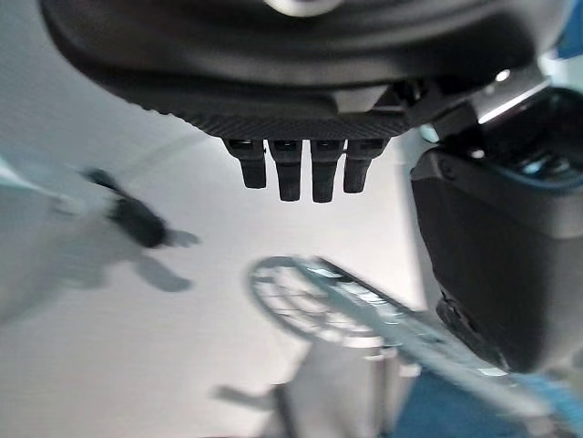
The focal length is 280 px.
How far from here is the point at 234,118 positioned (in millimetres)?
64

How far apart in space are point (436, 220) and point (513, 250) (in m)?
0.022

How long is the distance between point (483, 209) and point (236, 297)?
0.689 metres

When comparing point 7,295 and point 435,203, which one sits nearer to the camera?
point 435,203

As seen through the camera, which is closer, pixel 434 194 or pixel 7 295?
pixel 434 194

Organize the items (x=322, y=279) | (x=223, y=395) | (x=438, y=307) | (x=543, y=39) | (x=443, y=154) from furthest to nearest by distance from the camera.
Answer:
1. (x=223, y=395)
2. (x=322, y=279)
3. (x=438, y=307)
4. (x=443, y=154)
5. (x=543, y=39)

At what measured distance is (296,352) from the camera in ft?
2.587

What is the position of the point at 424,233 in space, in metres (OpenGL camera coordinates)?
(0.039, -0.002, -0.090)

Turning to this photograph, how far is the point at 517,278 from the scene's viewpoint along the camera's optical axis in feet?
0.203

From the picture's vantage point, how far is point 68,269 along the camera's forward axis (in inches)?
21.63

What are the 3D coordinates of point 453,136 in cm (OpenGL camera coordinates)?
(3.4, 2.1, -6.4)

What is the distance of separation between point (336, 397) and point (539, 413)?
0.637 m

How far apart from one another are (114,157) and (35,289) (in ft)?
0.984

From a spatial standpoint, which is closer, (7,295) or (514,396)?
(514,396)

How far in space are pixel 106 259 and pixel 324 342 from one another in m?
0.598

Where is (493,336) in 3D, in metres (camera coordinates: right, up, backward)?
(0.054, -0.031, -0.079)

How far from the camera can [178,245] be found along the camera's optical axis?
62.0 cm

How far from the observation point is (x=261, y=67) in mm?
50

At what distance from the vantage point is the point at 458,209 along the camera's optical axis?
69 mm

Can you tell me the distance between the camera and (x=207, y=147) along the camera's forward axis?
2.028 ft

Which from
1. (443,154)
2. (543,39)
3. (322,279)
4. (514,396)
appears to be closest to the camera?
(543,39)

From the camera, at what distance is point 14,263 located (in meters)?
0.516

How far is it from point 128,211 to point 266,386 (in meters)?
0.572
